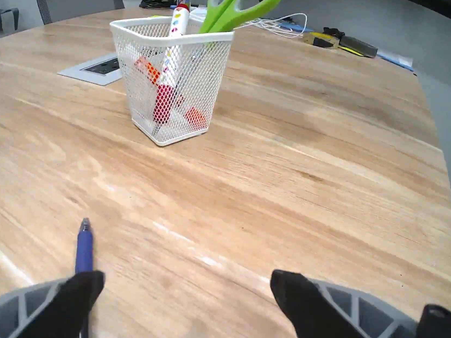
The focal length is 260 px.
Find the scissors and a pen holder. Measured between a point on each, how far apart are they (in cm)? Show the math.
Scissors: pixel (229, 13), depth ≈ 22.5 cm
Pen holder: pixel (171, 100), depth ≈ 24.6 cm
Offset in the image plane ≈ 9.4 cm
Depth offset = 24.6 − 22.5 = 2.1 cm
Straight-line distance = √(offset in the image plane² + depth offset²) = √(9.4² + 2.1²) = 9.6 cm
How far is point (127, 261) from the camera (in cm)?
18.3
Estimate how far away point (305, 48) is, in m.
0.681
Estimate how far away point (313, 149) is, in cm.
30.0
